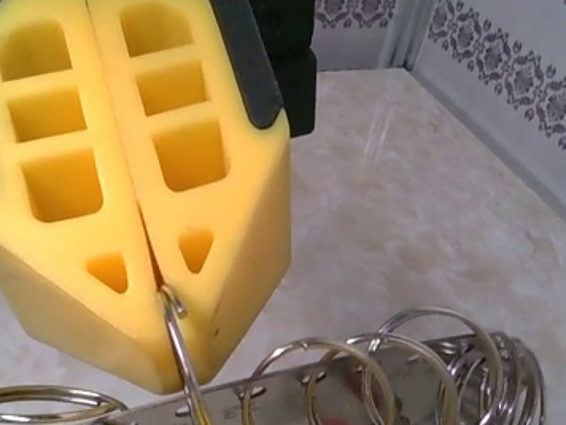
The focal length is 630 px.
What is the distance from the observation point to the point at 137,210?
0.087 m

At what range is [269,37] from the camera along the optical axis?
0.151m

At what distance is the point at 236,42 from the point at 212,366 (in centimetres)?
5.0

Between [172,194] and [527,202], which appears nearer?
[172,194]

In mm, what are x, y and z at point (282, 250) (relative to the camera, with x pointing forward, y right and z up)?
(106, 0, -6)

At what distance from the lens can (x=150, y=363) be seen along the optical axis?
8.6 centimetres

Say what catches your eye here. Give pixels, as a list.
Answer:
- keyring [183,360]

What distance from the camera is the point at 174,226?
0.285 feet

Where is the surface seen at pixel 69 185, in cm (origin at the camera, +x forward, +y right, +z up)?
(9.2, -3.2, 0.4)

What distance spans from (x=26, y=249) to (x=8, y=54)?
0.107 feet

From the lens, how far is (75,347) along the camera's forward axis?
0.324ft

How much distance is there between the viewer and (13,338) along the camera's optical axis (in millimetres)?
438

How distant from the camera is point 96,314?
8.3cm

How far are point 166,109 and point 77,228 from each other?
2.6 cm

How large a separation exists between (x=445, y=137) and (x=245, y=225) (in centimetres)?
71.4

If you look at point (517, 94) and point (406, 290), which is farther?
point (517, 94)

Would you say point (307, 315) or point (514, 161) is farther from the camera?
point (514, 161)

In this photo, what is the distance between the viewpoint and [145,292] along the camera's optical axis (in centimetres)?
8.3
